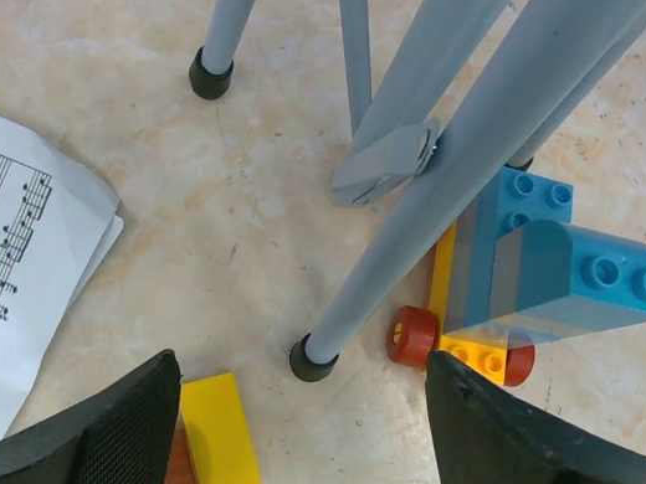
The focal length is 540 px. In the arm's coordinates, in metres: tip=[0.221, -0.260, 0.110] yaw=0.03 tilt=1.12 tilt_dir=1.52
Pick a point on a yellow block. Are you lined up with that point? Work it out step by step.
Yellow block: at (211, 410)
Spot straight below the gripper: (263, 390)
Error right in the image ≈ -0.022 m
Error up in the image ≈ -0.010 m
Image right, in the arm's axes = (cos(yaw), sin(yaw)) = (cos(0.03), sin(0.03)) = (1.000, 0.030)
Image up, in the arm's axes = (-sin(yaw), cos(yaw)) = (-0.030, 1.000)
Move = error right × image right + error up × image up = -0.022 × (1.000, 0.030) + (-0.010) × (-0.030, 1.000) = (-0.022, -0.011) m
Target = tip + move = (0.221, -0.260) + (-0.022, -0.011) = (0.199, -0.271) m
Length of the move = √((-0.022)² + (-0.011)²) = 0.025 m
Lined up (within 0.02 m)? 0.025 ≥ 0.02, so no
